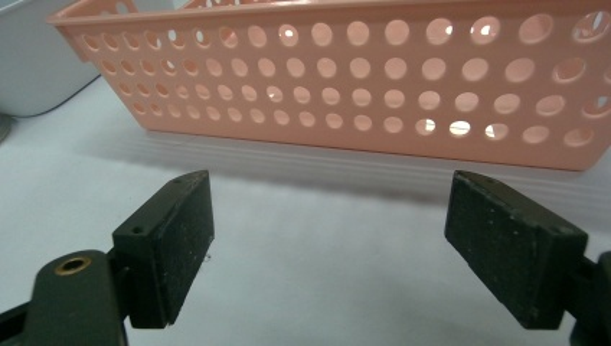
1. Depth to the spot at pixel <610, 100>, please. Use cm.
Around 12 cm.
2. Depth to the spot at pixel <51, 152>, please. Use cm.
Around 23 cm.
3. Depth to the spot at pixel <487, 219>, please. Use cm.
Around 8 cm.
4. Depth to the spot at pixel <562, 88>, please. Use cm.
Around 12 cm.
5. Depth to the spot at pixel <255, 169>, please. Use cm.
Around 18 cm.
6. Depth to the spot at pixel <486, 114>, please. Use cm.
Around 13 cm.
